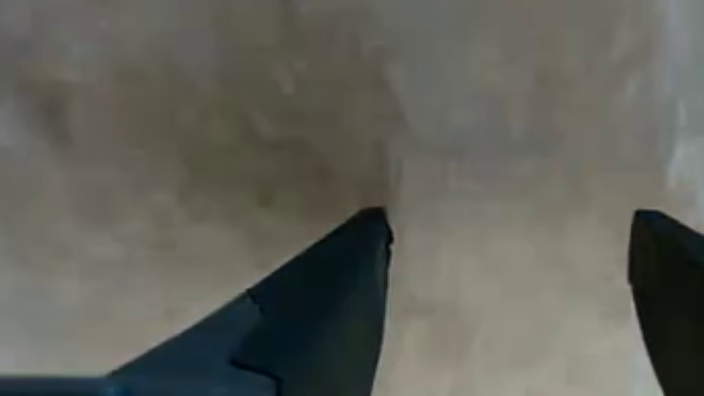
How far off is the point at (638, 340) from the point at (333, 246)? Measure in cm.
6.5 cm.
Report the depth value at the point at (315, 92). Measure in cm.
10.0 cm.
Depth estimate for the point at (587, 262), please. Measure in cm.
11.2 cm.
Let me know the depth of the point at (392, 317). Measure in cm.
11.6 cm.
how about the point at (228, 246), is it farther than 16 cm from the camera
No.
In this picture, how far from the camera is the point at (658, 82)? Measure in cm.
9.8 cm.
